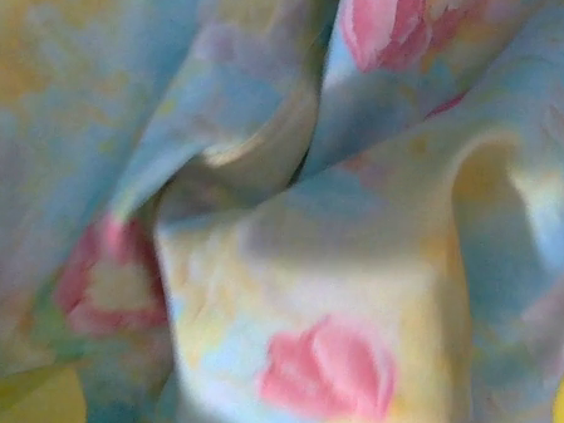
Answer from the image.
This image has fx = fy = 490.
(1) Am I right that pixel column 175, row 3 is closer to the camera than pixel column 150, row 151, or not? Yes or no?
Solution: No
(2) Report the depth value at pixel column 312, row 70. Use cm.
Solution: 15.6
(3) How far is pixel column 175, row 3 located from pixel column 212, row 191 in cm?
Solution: 6.9
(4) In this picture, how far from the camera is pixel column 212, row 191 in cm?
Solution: 14.9
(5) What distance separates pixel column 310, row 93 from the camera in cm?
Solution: 15.3
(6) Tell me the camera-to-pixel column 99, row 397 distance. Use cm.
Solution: 15.8
